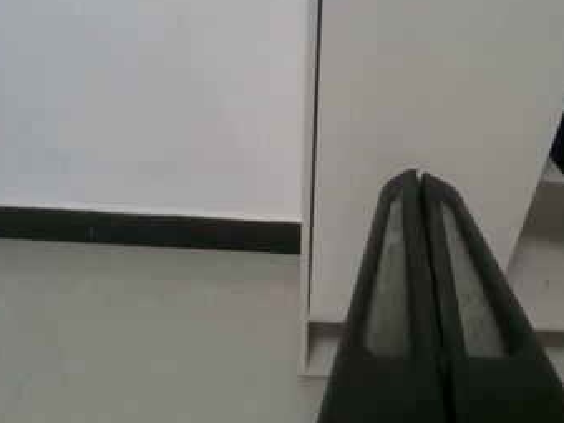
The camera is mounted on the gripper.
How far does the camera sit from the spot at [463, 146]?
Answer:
around 60.4 cm
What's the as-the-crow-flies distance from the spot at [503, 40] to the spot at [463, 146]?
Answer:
around 13.0 cm
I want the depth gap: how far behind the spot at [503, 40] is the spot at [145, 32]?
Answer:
around 36.9 cm
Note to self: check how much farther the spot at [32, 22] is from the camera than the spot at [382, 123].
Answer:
around 30.9 cm
